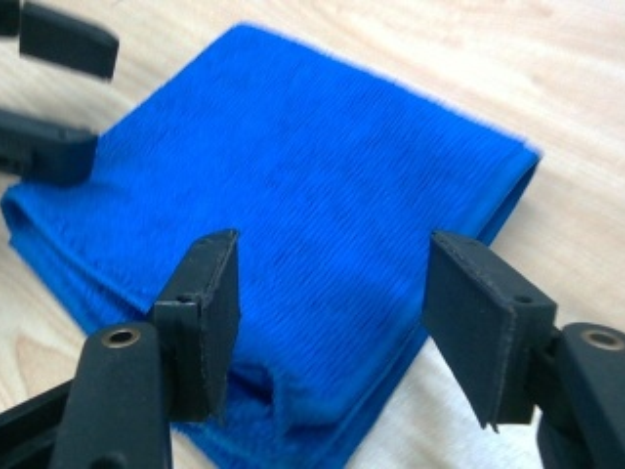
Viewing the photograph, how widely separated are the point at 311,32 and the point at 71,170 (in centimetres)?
15.6

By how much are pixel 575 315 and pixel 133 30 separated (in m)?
0.29

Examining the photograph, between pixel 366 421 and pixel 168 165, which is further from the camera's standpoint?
pixel 168 165

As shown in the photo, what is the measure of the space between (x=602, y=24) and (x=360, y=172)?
162mm

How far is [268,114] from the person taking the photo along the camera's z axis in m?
0.17

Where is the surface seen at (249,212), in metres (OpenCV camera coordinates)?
(-0.023, -0.008, 0.153)

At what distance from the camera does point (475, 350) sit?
0.08 m

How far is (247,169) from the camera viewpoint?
0.16 m

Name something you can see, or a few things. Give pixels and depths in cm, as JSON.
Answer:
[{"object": "cloth", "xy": [293, 167], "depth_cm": 15.8}]

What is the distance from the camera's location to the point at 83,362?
59 millimetres

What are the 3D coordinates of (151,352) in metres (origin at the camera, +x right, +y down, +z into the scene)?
(-0.024, 0.017, 0.061)

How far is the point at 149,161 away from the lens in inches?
6.54

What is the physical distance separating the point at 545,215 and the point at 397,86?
73 millimetres

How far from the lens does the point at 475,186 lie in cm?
13.8

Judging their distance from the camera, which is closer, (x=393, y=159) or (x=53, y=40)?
(x=393, y=159)

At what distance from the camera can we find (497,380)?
0.239 ft

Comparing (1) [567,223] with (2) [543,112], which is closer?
(1) [567,223]

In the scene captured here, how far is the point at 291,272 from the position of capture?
141mm
